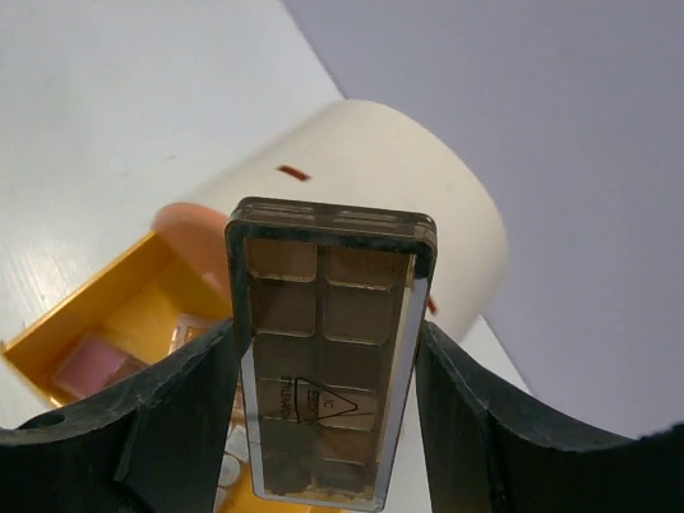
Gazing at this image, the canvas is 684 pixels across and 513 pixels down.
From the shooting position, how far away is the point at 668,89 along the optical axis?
38.3cm

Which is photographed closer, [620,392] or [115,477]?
[115,477]

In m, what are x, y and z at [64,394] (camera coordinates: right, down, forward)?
(-0.185, 0.092, 0.331)

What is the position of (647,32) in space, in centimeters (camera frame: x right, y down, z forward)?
(23.5, -17.2, 38.2)

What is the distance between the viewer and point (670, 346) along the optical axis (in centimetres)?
44.6

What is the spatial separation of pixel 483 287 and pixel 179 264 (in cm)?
23.8

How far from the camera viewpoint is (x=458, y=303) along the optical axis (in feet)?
1.089

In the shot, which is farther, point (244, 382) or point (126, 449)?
point (244, 382)

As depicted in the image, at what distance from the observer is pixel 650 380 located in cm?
47.2

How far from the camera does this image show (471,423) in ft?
0.262

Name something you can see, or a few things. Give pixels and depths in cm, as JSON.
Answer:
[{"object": "long brown palette", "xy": [327, 299], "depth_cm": 13.3}]

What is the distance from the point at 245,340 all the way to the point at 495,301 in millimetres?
509

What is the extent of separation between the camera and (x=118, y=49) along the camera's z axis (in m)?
0.606

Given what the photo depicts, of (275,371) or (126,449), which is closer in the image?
(126,449)

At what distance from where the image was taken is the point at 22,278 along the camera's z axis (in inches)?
17.89

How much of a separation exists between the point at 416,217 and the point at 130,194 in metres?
0.474

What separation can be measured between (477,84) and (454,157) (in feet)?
0.679

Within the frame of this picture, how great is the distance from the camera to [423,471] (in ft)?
1.663
